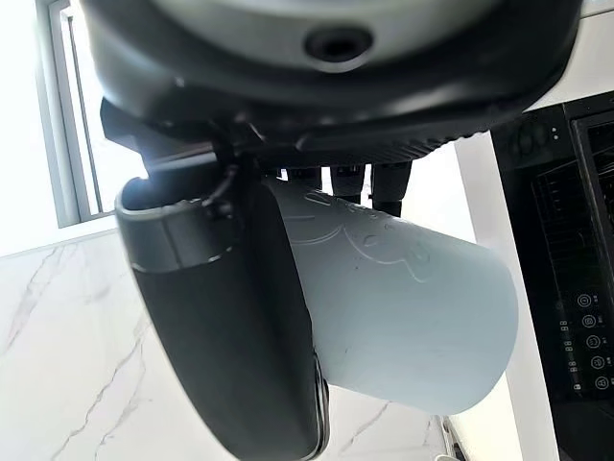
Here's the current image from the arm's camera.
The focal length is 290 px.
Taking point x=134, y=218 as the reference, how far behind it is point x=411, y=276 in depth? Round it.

about 0.05 metres

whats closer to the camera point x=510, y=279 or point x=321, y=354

point x=321, y=354

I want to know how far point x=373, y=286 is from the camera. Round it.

about 0.10 metres

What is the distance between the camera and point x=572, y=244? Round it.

about 0.33 metres

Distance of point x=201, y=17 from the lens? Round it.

about 0.04 metres

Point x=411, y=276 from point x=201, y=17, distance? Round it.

about 0.09 metres

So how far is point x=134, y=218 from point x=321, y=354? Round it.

about 0.07 metres

